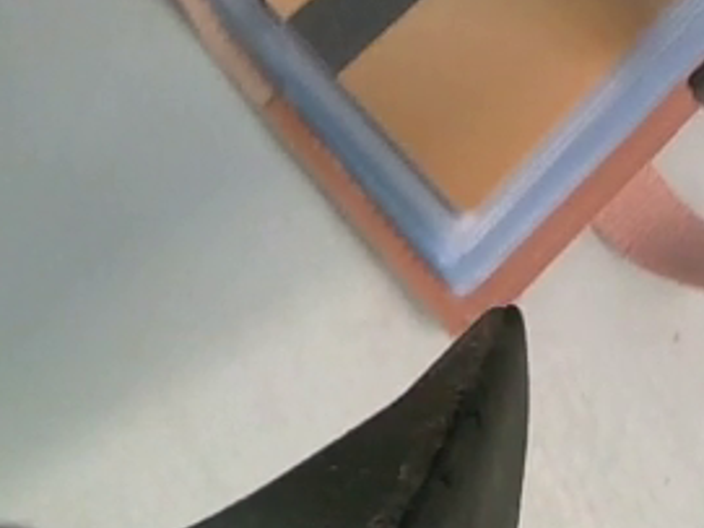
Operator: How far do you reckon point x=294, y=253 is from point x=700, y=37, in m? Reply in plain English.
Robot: That's roughly 0.10 meters.
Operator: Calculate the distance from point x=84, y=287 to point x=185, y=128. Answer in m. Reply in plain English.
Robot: roughly 0.03 meters
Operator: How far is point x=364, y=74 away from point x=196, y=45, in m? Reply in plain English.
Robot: ~0.03 meters
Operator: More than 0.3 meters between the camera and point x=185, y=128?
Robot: no
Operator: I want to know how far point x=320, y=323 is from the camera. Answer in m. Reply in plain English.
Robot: I'd say 0.21 meters.
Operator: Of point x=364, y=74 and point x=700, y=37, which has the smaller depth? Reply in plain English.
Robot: That's point x=364, y=74.
